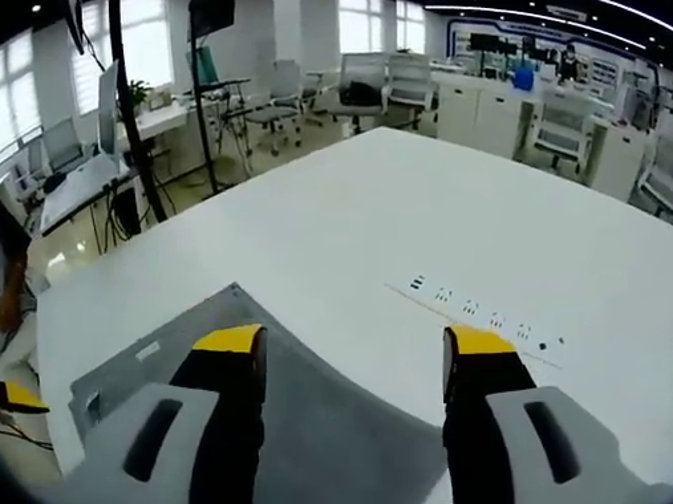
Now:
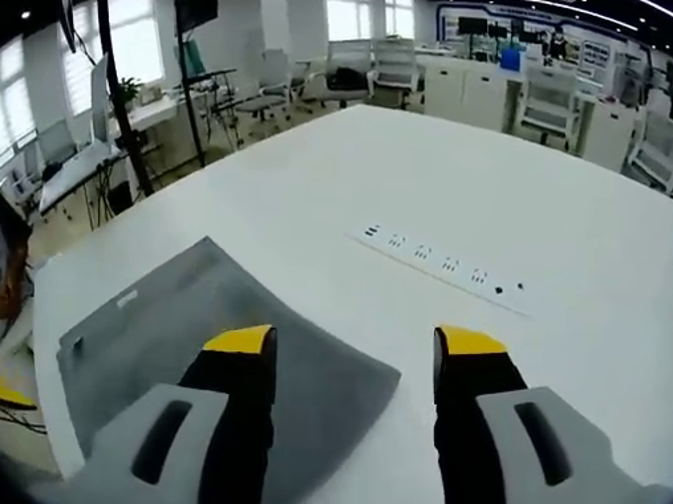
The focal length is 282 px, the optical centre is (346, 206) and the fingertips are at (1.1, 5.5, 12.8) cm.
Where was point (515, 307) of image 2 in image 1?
[552, 360]
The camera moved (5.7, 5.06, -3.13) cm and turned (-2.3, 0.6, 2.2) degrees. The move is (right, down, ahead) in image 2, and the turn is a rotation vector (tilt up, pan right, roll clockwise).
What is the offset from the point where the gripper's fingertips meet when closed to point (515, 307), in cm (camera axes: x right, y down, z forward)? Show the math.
Same point in image 1: (552, 360)
Lens distortion: too large to triangulate
Depth ≈ 27.9 cm
Right of the camera ≈ 20.4 cm
Down from the camera ≈ 12.2 cm
From the fingertips = (right, down, depth) − fingertips = (20.4, 12.2, 27.9) − (1.1, 5.5, 12.8) = (19.3, 6.7, 15.1) cm
Between the fingers? no
